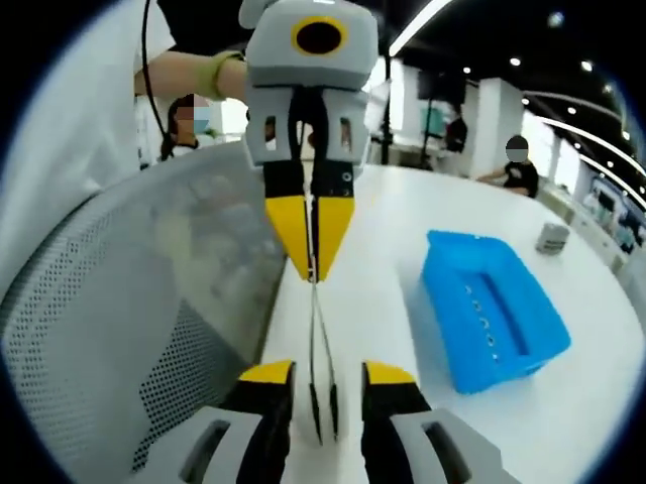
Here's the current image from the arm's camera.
Q1. Depth reading at the spot at column 390, row 411? A rough figure will do.
A1. about 6 cm

Q2. Depth reading at the spot at column 331, row 241? A rough figure will do.
A2. about 11 cm

Q3. Depth reading at the spot at column 454, row 143? A rough figure will do.
A3. about 171 cm

